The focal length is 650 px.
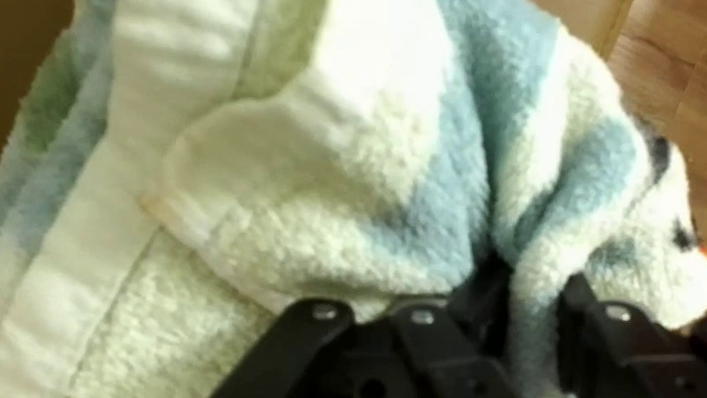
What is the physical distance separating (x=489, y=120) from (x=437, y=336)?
5.5 cm

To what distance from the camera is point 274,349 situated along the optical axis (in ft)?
0.376

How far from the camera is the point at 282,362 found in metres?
0.110

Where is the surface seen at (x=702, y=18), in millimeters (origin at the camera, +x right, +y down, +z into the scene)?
(522, -270, 950)

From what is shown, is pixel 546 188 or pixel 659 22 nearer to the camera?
pixel 546 188

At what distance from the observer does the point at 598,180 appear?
0.141 m

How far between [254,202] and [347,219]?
0.065ft

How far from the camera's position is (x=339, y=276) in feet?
0.456

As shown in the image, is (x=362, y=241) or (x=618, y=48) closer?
(x=362, y=241)

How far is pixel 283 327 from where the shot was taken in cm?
12.2

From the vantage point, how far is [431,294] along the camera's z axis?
0.144 meters

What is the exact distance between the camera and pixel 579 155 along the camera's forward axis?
145 millimetres

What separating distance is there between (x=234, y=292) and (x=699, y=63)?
39.41 inches

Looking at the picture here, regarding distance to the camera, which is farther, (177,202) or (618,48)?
(618,48)

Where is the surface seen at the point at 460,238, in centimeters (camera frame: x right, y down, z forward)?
(2.4, 0.9, 14.4)

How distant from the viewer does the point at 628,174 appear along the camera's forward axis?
14.2 cm

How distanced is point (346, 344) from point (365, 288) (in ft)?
0.064

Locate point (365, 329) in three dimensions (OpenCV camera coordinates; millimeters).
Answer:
(3, 26, 130)

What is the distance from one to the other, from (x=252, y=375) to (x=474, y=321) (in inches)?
1.86

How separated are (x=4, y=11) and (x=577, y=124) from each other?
1.048ft

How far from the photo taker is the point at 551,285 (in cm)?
13.8
